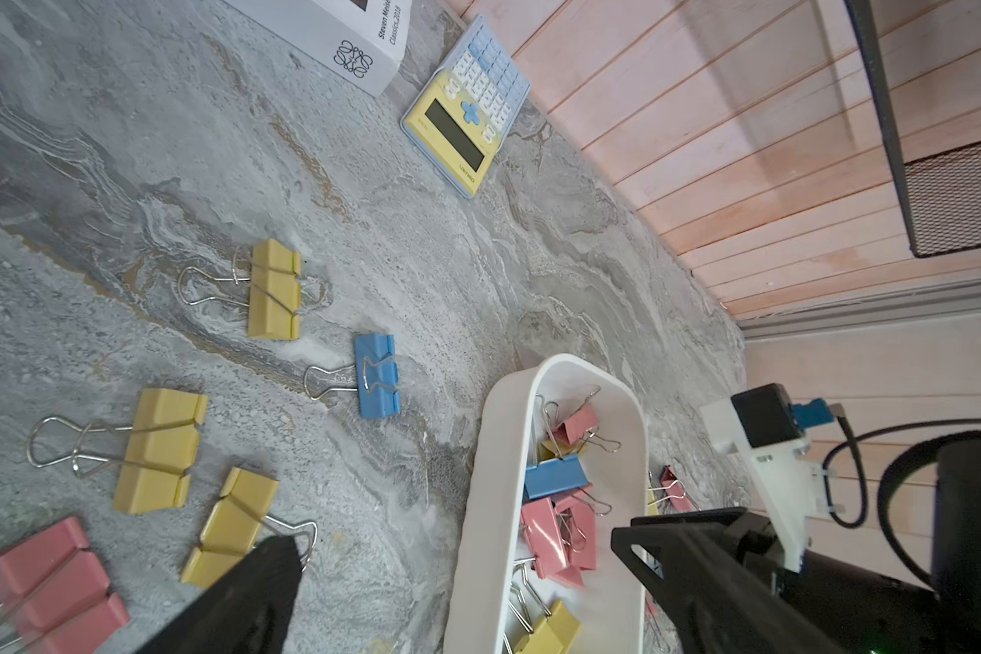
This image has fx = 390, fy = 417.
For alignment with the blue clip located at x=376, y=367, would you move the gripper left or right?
Left
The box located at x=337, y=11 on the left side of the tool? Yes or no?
Yes
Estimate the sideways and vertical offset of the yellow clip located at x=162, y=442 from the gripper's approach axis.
Left by 0.144 meters, down by 0.037 meters
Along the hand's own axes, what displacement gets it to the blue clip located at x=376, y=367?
Left by 0.065 meters, down by 0.045 meters, forward by 0.144 meters
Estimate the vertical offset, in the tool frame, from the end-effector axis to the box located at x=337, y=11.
Up by 0.140 meters
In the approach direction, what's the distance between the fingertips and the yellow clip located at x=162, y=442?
0.073 meters
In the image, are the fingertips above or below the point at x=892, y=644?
Above
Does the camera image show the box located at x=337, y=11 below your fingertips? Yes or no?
No
